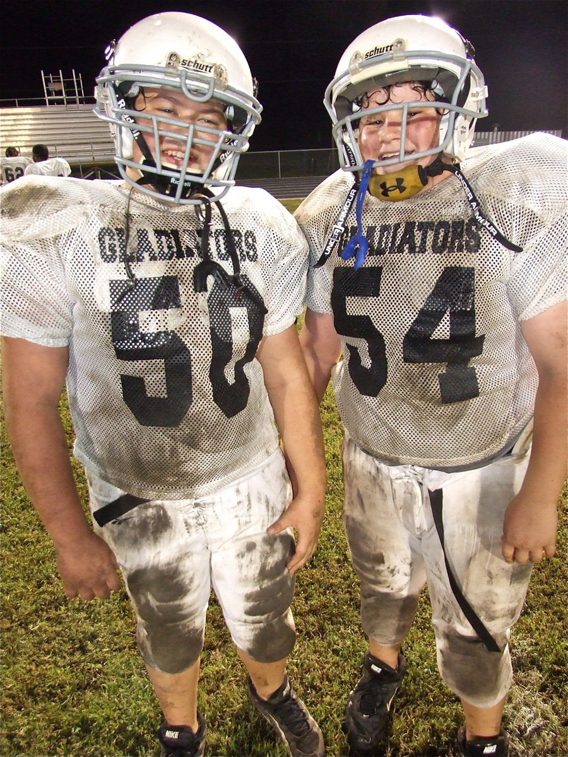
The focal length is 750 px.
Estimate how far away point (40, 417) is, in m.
1.14
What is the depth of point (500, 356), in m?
1.21
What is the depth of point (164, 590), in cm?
124.3
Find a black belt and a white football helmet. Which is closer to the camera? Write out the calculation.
Black belt: pixel (454, 581), depth: about 124.8 cm
White football helmet: pixel (199, 82), depth: about 112.4 cm
Depths: 112.4 < 124.8
Answer: white football helmet
